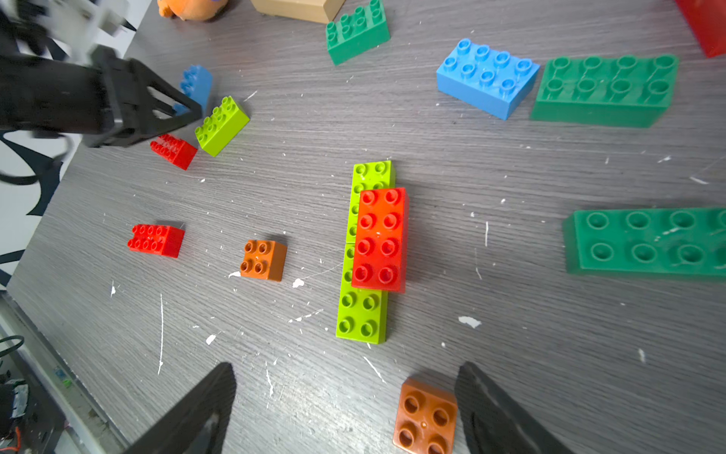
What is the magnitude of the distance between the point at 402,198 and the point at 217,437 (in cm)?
14.1

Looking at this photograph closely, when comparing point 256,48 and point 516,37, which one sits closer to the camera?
point 516,37

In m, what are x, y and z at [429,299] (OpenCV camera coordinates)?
(0.056, 0.047, 0.180)

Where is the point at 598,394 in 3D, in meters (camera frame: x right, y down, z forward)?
(0.131, 0.081, 0.134)

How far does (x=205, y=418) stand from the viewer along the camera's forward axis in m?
0.07

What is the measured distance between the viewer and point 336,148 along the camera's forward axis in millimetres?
251

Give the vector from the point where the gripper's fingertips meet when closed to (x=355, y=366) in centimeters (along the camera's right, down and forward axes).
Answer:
(0.3, 4.3, 9.2)

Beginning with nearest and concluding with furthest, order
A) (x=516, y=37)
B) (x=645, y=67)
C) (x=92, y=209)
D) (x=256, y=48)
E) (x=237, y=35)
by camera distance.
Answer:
(x=645, y=67)
(x=516, y=37)
(x=256, y=48)
(x=237, y=35)
(x=92, y=209)

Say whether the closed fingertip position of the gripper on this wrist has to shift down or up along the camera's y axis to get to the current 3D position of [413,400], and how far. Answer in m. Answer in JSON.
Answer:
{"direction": "down", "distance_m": 0.044}

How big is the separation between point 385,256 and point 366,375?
8.5 cm

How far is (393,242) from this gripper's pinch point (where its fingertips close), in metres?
0.08

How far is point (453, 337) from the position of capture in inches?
6.58

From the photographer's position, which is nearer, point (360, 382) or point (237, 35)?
point (360, 382)

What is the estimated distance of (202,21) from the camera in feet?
1.50

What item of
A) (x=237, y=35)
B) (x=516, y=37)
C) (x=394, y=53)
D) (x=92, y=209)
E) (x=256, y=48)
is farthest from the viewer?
(x=92, y=209)

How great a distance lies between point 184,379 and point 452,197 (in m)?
0.29

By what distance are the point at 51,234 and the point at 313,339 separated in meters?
0.58

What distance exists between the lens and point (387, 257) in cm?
16.0

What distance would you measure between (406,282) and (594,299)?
0.11 metres

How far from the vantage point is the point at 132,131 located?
241mm

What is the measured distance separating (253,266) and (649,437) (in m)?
0.26

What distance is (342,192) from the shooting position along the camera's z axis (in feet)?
0.77

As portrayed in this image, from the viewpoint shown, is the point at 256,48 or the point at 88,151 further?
the point at 88,151

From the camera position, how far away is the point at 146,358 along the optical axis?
0.28 meters

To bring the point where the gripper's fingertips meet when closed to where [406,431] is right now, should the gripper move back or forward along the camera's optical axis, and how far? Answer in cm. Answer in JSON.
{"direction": "forward", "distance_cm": 5.2}

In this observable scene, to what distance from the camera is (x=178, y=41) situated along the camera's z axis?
1.562ft

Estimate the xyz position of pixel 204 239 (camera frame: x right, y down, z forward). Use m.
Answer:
(-0.166, 0.011, 0.292)
